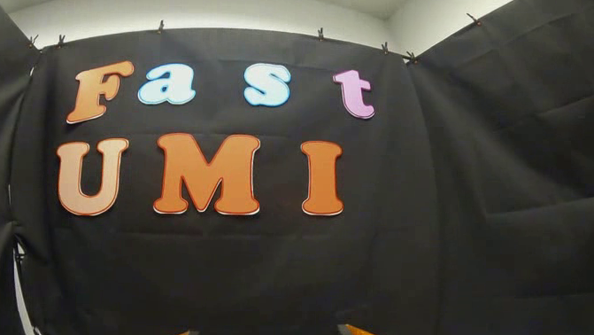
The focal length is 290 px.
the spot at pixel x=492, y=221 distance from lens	97.9 cm
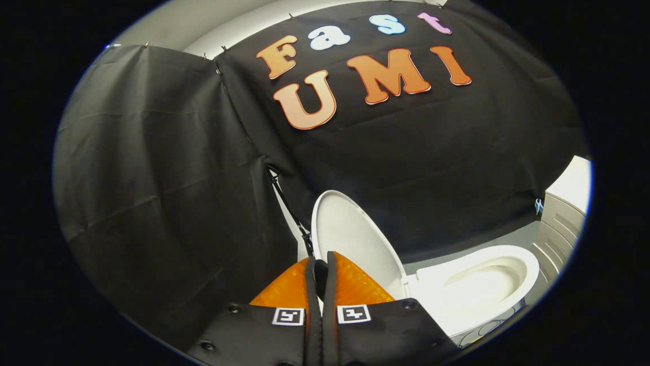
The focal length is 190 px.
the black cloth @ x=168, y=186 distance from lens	52.7 cm
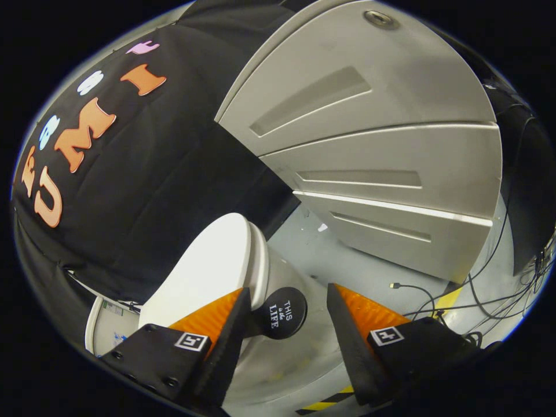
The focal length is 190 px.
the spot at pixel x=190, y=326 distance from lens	7.6 cm
